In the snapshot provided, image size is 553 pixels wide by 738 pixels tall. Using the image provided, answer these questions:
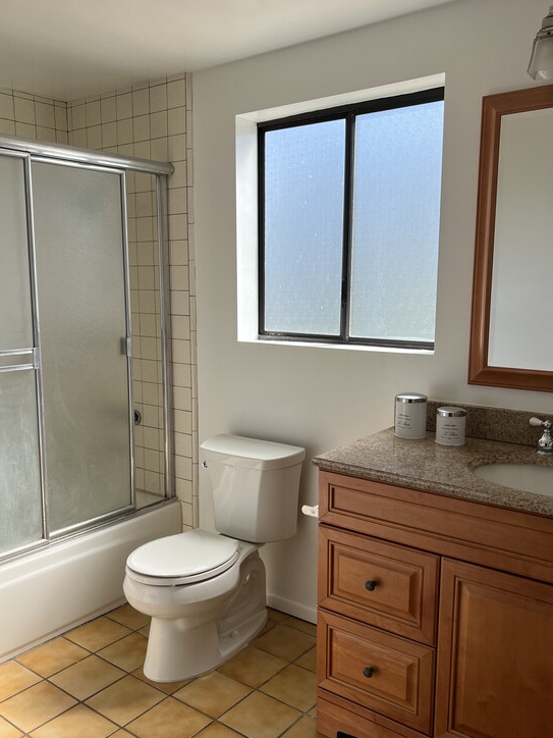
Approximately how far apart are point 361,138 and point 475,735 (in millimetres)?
2042

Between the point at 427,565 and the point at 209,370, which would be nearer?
the point at 427,565

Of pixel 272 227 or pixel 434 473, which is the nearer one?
pixel 434 473

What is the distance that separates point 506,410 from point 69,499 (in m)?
1.73

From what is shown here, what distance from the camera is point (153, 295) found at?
306cm

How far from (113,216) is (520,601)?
212 centimetres

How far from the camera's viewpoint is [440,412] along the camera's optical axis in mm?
2103

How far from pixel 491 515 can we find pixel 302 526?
1.17 meters

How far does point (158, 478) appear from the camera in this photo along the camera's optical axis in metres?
3.14

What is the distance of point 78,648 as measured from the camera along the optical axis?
255 centimetres

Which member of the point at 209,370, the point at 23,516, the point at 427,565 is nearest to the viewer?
the point at 427,565

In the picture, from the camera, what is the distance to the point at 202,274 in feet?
9.64

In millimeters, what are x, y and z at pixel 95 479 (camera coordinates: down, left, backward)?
(471, 773, -2806)

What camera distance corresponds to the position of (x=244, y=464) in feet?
8.37

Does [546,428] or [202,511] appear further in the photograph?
[202,511]

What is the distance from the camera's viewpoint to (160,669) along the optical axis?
2.33m

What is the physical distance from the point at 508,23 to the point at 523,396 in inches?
44.8

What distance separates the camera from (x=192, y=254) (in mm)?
2954

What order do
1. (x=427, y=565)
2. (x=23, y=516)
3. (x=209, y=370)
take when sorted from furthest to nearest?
(x=209, y=370), (x=23, y=516), (x=427, y=565)

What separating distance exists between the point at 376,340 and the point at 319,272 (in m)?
0.39

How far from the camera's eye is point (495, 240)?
6.98 ft

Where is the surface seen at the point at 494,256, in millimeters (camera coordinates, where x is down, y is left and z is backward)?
(-358, -694, -2134)

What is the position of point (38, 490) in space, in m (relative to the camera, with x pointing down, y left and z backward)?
(0.47, 0.93, -2.56)
